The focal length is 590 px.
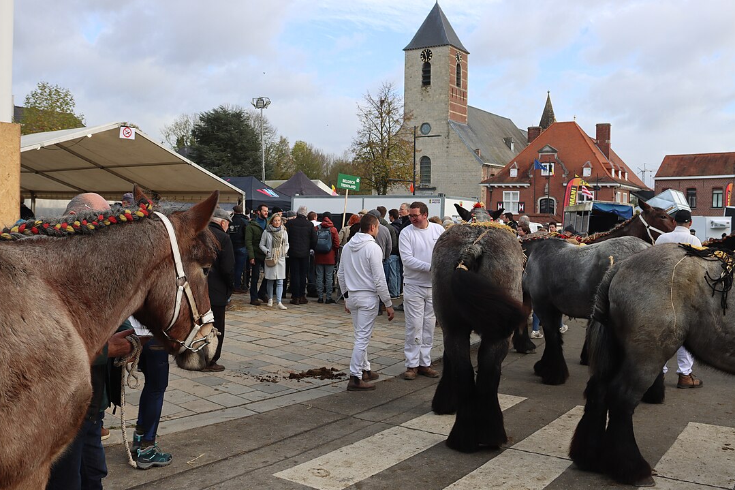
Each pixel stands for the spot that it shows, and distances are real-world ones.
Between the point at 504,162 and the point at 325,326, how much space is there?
2634 inches

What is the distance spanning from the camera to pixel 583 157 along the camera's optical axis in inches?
2447

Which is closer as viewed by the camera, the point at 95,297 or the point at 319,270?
the point at 95,297

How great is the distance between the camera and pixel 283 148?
60999mm

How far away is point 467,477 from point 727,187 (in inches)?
2772

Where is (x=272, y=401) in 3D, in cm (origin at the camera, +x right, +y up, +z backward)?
(-107, -175, -658)

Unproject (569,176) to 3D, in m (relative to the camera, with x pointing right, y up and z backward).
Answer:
(20.95, 7.06, -61.51)

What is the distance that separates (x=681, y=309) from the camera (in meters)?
4.46

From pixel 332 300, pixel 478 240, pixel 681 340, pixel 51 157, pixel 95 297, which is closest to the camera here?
pixel 95 297

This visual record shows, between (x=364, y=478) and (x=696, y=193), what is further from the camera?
(x=696, y=193)

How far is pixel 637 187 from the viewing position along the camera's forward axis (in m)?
64.3

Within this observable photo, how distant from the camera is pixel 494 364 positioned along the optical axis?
17.3 ft

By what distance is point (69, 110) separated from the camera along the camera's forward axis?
102 feet

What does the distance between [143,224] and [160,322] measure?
1.42ft

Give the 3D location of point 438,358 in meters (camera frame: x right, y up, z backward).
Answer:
(1.07, -1.72, -8.95)

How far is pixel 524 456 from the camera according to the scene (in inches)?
199

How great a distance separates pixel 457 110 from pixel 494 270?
69165mm

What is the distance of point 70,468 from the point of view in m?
2.67

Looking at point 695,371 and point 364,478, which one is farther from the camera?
point 695,371

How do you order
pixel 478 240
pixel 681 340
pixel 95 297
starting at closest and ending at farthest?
1. pixel 95 297
2. pixel 681 340
3. pixel 478 240

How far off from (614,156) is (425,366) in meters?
68.2

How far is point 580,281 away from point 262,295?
27.6ft

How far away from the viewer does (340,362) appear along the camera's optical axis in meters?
8.51
